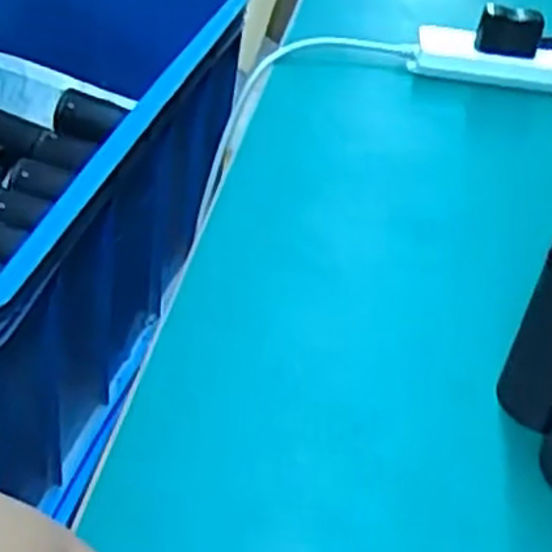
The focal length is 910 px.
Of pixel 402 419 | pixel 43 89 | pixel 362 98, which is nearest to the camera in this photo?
pixel 402 419

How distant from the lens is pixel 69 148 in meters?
1.001

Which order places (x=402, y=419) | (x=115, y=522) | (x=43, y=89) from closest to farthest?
(x=115, y=522) → (x=402, y=419) → (x=43, y=89)

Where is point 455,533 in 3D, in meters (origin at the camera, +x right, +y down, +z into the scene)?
(0.095, 0.135, 0.504)

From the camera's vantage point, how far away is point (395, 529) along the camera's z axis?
0.500 meters

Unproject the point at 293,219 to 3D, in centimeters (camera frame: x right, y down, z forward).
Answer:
(1.3, -4.3, 68.5)

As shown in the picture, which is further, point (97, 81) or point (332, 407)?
point (97, 81)

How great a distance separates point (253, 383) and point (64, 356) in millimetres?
262

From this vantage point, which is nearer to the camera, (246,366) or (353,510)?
(353,510)

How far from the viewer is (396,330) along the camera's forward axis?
0.610 metres

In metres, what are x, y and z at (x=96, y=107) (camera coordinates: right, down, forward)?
(-0.205, -0.191, 1.017)

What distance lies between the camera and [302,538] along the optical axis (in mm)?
492

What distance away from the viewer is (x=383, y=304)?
626 mm

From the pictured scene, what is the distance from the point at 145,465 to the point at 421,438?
16.2cm

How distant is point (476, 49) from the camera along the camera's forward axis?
86.8cm

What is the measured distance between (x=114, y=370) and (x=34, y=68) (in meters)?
0.390

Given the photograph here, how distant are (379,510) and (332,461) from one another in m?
0.041

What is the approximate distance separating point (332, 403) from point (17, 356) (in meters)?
0.275

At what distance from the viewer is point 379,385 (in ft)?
1.892

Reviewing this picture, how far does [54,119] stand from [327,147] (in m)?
0.412

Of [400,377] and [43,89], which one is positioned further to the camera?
[43,89]

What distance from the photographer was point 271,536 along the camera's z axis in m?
0.492

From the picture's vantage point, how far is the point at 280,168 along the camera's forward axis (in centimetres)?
73.7
